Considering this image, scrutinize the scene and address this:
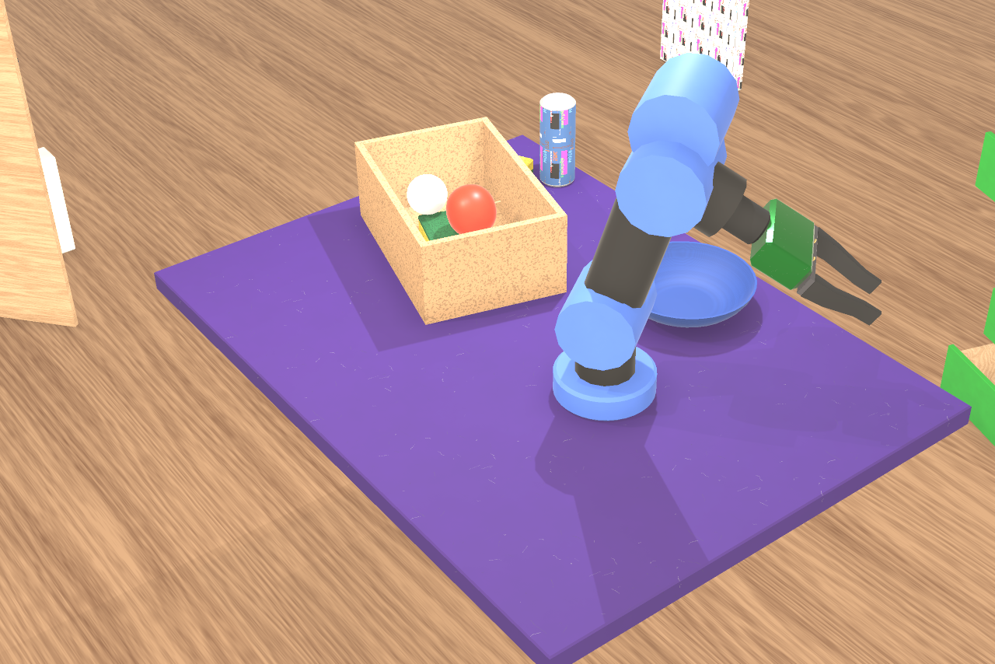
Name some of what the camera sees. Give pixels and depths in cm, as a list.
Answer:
- bowl [700,285]: 194.3 cm
- ball [427,194]: 200.0 cm

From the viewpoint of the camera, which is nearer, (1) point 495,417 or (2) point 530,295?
(1) point 495,417

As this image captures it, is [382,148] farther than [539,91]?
No

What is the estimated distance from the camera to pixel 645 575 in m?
1.514

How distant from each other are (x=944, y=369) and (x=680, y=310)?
1.414 metres

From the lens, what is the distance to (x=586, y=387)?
5.637ft

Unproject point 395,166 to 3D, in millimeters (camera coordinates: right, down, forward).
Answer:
(-147, -238, 2083)

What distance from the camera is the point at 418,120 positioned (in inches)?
166.47

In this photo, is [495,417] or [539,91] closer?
[495,417]

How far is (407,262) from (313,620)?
38.66 inches

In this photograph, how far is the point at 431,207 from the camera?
6.594ft

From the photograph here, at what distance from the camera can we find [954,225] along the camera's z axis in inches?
145.72

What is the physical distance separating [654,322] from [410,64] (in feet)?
9.233

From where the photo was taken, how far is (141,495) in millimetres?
2922

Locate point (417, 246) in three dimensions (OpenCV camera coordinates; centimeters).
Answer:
(-10.1, -10.9, 183.4)

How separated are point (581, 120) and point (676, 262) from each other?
7.555ft

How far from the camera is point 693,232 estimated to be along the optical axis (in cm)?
369.5

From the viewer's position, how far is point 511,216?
6.771 ft
